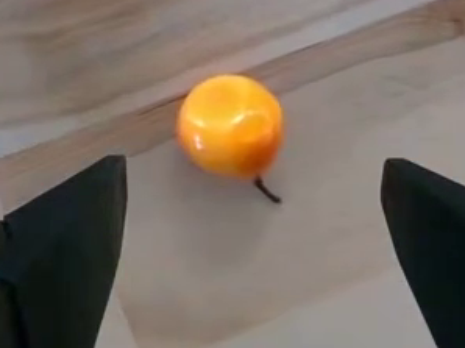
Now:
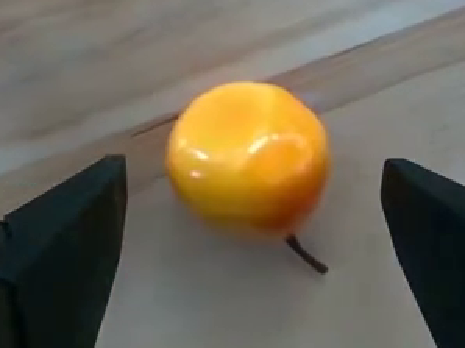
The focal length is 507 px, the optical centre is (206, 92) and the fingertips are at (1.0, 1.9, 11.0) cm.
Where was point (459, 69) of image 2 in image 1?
[372, 64]
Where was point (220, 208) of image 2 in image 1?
[212, 159]
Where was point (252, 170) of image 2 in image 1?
[235, 134]
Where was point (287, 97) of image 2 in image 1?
[257, 86]
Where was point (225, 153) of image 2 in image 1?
[216, 123]
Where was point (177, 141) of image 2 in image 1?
[184, 115]
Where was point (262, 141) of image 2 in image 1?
[241, 115]
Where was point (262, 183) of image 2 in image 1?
[241, 143]
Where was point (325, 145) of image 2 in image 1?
[281, 117]
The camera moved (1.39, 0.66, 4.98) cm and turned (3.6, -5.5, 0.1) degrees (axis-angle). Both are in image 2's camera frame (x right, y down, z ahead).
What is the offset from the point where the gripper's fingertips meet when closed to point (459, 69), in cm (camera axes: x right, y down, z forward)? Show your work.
Same point in image 1: (372, 64)
Lens distortion: small
Corrected for the turn = (372, 64) rotated by (-3.6, 5.5, -0.1) degrees = (427, 95)
Shift in x = 427 - 459 = -32 px
Pixels from centre = 427 - 206 = 221 px
Depth = (focal length * move right - pixels from centre * move ahead) / shift = (507 * 1.39 - 221 * 4.98) / (-32) = (704.73 - 1100.58) / (-32) = -395.85 / (-32) = 12.4 cm
Right of the camera = (x - centre x) * depth / focal length = (459 - 206) * 12.4 / 507 = 6.2 cm
Down from the camera = (y - centre y) * depth / focal length = (69 - 92) * 12.4 / 507 = -0.6 cm
Offset = (right, down, depth) - fingertips = (6.2, -0.6, 12.4) - (1.0, 1.9, 11.0) = (5.2, -2.5, 1.4) cm
Between the fingers? no
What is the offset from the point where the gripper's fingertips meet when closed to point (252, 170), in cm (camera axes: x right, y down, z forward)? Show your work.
Same point in image 1: (235, 134)
Lens distortion: small
Corrected for the turn = (235, 134) rotated by (-3.6, 5.5, -0.1) degrees = (285, 167)
Shift in x = 285 - 252 = 33 px
Pixels from centre = 285 - 206 = 79 px
Depth = (focal length * move right - pixels from centre * move ahead) / shift = (507 * 1.39 - 79 * 4.98) / 33 = (704.73 - 393.42) / 33 = 311.31 / 33 = 9.4 cm
Right of the camera = (x - centre x) * depth / focal length = (252 - 206) * 9.4 / 507 = 0.9 cm
Down from the camera = (y - centre y) * depth / focal length = (170 - 92) * 9.4 / 507 = 1.4 cm
Offset = (right, down, depth) - fingertips = (0.9, 1.4, 9.4) - (1.0, 1.9, 11.0) = (-0.1, -0.5, -1.6) cm
Between the fingers? yes
